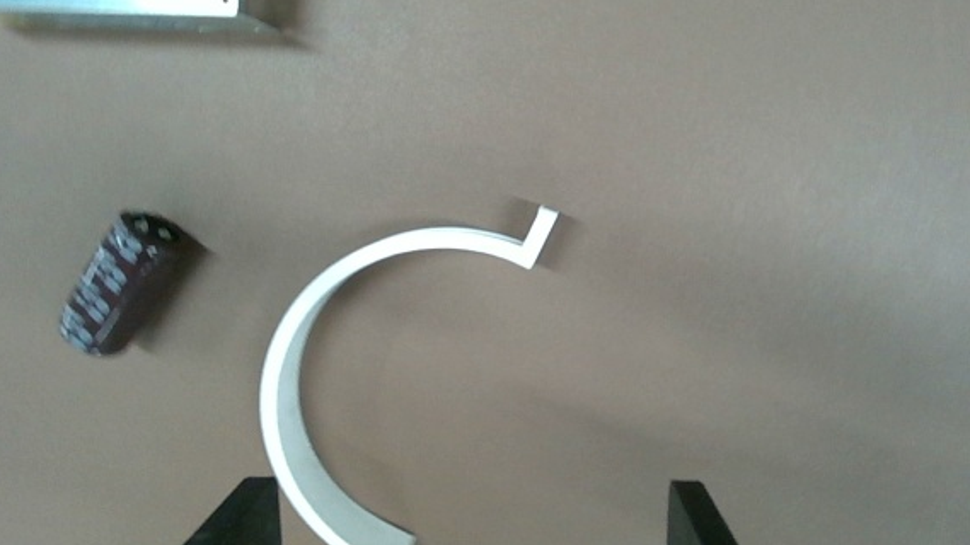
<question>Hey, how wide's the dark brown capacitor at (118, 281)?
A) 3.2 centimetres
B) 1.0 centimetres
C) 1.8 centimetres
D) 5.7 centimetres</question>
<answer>A</answer>
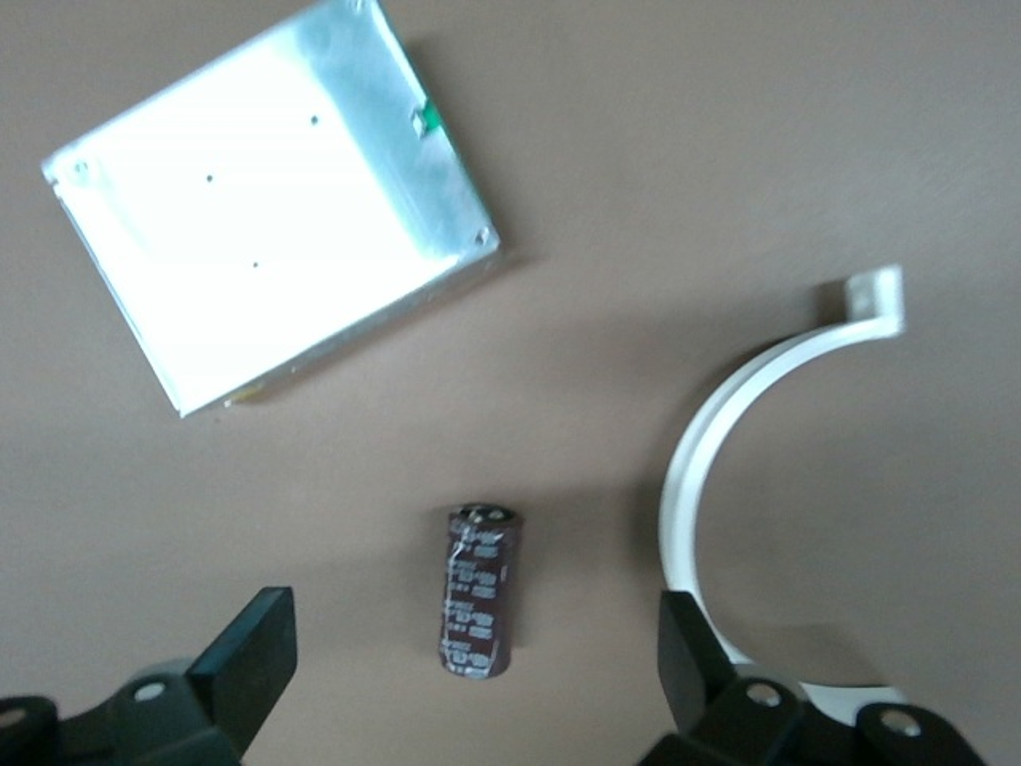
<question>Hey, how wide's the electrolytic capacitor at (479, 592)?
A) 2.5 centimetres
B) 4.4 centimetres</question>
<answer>A</answer>
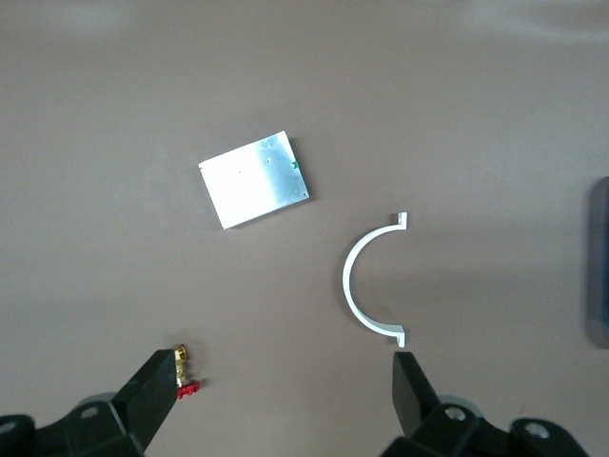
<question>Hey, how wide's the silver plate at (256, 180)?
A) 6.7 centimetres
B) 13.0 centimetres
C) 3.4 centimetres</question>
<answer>B</answer>
